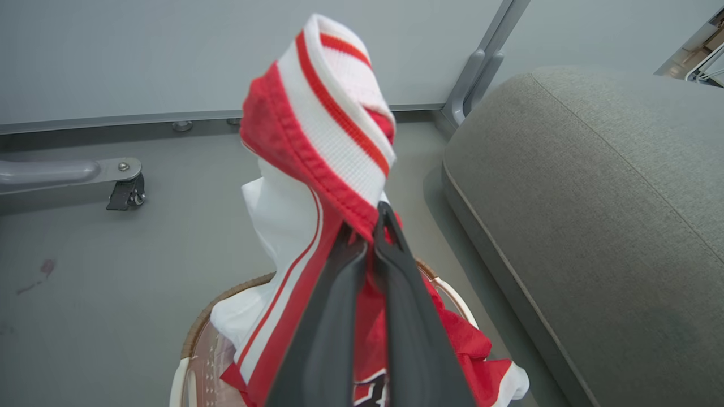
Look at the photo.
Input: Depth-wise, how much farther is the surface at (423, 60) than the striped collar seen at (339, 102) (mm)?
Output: 550
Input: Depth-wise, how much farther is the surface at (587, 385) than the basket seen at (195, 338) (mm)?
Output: 93
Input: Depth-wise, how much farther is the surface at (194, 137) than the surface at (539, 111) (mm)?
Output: 198
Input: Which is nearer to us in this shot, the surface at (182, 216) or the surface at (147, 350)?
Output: surface at (147, 350)
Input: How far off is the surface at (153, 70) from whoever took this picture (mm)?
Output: 433
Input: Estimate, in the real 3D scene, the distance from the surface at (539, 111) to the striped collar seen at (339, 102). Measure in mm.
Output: 411
